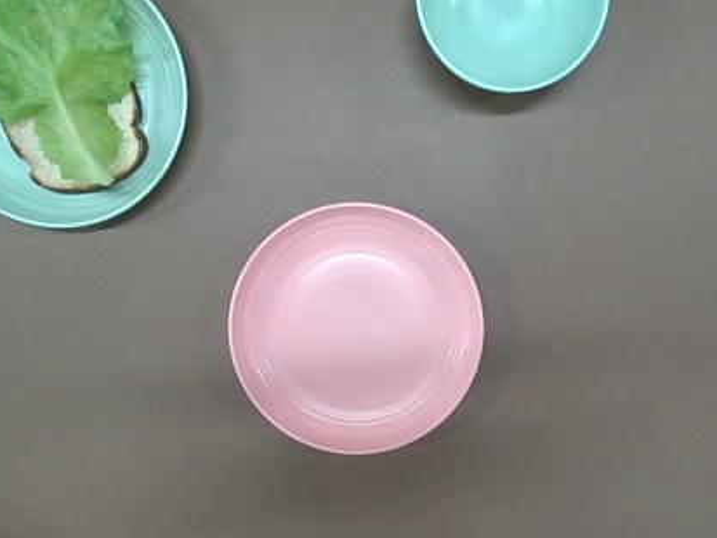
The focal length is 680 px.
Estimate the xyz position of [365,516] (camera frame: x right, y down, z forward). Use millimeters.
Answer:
(6, 208, 552)

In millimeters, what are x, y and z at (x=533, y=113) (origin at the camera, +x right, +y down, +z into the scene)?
(137, -121, 533)

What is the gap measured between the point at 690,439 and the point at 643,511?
0.235 ft

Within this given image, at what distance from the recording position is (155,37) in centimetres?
52.5

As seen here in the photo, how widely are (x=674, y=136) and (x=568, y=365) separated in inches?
7.83

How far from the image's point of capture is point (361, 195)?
54.0cm

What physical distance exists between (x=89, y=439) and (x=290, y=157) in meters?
0.287

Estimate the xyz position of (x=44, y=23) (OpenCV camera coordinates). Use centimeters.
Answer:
(-22.8, -17.7, 50.8)

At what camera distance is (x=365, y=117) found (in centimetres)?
53.7

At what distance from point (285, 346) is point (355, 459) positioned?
111 millimetres

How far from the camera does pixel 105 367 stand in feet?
1.810

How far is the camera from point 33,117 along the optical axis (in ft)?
1.703

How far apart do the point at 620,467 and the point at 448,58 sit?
0.355 metres

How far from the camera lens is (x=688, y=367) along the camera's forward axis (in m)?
0.538

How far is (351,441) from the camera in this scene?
531 mm

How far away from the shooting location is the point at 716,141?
0.530 meters

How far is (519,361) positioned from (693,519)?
0.670 feet

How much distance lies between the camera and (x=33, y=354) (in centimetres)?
55.2
